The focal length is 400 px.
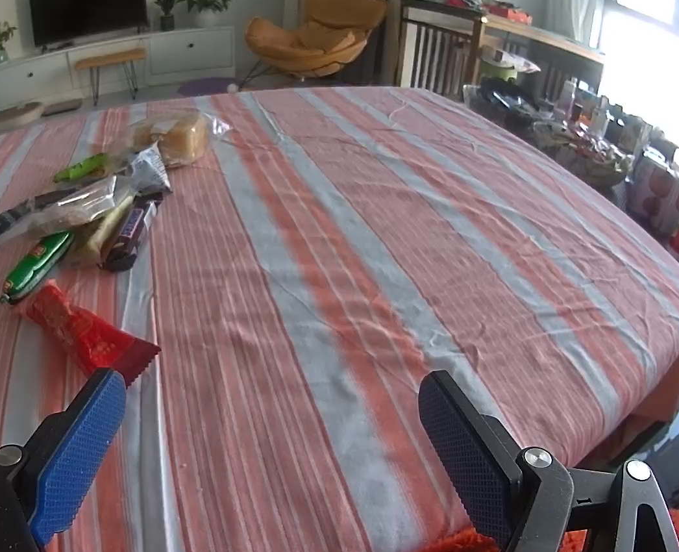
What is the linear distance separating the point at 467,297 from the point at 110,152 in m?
0.398

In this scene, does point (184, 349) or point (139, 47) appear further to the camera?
point (139, 47)

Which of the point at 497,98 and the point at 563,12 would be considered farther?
the point at 563,12

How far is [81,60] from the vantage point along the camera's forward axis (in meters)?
1.989

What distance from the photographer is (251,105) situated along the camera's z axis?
1.992 ft

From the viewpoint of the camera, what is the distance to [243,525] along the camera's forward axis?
0.161 m

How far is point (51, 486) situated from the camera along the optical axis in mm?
56

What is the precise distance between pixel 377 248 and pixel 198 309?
0.158 meters

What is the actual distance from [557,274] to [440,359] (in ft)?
0.589

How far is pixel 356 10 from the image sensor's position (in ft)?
6.903

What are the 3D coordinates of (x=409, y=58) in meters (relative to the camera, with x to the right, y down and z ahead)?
(0.499, -1.362, 2.268)

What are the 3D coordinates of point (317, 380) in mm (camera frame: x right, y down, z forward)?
(-12, 62, 234)

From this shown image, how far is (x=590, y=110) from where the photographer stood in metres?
0.875

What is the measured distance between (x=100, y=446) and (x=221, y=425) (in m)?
0.124

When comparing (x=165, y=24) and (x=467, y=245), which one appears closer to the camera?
(x=467, y=245)

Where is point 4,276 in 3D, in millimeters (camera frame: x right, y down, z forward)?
(-280, 3, 253)

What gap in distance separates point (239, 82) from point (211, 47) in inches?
21.52

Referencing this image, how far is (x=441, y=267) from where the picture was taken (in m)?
0.331

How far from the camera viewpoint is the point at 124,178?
0.307 meters

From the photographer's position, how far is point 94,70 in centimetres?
205.6

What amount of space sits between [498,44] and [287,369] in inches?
101.58

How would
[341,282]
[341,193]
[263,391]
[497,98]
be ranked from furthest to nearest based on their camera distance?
[497,98]
[341,193]
[341,282]
[263,391]

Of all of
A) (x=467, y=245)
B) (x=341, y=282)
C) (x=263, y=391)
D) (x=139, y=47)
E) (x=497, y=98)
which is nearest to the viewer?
(x=263, y=391)
